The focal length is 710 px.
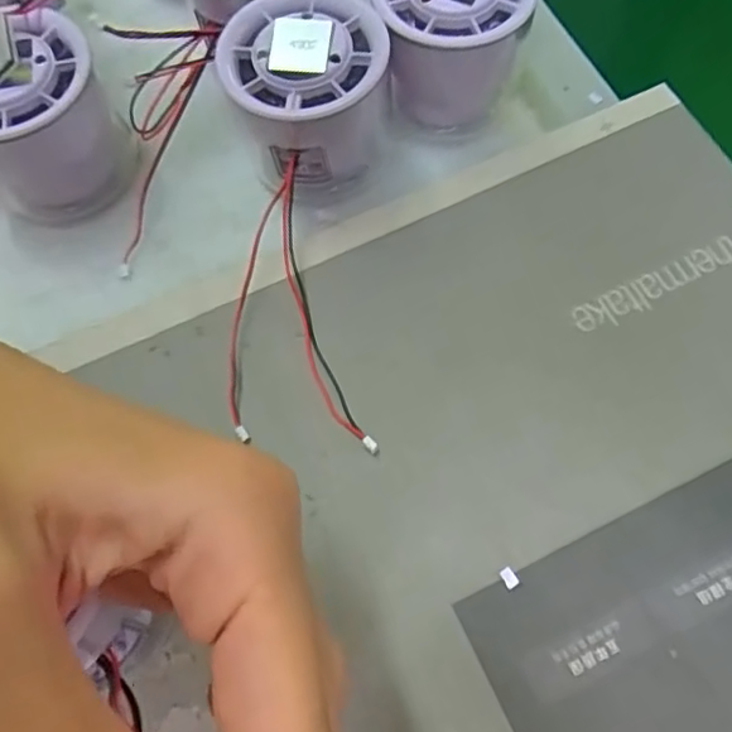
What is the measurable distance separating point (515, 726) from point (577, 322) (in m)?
0.13

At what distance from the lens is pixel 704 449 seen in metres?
0.23

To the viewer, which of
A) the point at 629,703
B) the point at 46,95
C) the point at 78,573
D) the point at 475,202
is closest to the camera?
the point at 78,573

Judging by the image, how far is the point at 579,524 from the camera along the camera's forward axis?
0.22 metres

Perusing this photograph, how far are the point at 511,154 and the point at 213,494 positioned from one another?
20.2 centimetres

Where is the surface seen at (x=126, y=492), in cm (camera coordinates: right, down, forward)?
(-3.7, 1.9, 11.0)

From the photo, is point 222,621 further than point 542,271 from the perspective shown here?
No

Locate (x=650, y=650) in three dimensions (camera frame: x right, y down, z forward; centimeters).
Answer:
(8.4, 8.4, 20.8)

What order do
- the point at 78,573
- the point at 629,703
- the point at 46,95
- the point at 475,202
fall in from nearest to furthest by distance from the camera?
1. the point at 78,573
2. the point at 629,703
3. the point at 46,95
4. the point at 475,202

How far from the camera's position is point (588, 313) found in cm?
24.6

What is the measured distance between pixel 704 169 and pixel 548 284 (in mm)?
76

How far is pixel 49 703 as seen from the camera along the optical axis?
0.304 feet

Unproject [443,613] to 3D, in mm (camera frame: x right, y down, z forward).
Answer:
(24, 75, 216)

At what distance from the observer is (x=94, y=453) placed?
0.11 meters

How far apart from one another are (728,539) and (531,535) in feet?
0.20

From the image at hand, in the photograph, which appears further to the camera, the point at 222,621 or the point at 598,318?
the point at 598,318

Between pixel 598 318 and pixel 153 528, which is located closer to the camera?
pixel 153 528

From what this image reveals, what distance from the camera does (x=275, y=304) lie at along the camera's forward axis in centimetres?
25.7

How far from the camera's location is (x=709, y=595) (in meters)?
0.21

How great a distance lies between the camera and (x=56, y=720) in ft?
0.30

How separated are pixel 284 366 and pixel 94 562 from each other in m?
0.14

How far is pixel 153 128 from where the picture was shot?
286mm

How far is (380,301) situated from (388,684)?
124 mm
